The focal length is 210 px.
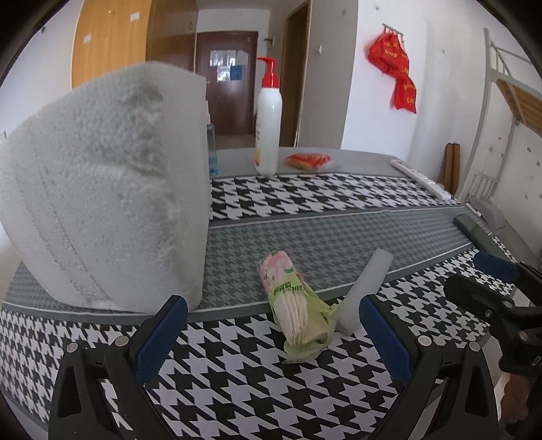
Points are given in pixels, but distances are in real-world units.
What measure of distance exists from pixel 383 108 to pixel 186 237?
5.238 ft

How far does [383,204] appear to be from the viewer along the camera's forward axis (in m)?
0.297

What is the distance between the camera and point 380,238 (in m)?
0.231

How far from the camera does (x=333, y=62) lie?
42.98 inches

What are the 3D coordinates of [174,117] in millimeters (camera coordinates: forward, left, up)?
(83, 49, 58)

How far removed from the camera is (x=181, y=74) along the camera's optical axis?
8.1cm

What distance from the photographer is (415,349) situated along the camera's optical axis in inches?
2.33

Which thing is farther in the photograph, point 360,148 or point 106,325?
point 360,148

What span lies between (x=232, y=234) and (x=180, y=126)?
139 millimetres

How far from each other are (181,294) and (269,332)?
0.223 ft

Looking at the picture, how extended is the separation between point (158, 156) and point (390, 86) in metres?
1.643

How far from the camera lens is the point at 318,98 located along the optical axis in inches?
56.17

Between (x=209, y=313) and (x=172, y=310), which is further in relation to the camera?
(x=209, y=313)

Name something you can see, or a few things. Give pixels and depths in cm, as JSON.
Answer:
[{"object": "tissue pack", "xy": [295, 305], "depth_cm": 11.9}]

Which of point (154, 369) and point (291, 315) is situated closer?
point (154, 369)

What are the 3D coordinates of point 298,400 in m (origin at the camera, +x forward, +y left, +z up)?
(0.102, -0.016, -0.105)

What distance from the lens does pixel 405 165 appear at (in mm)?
444

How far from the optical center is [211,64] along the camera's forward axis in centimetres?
248.1
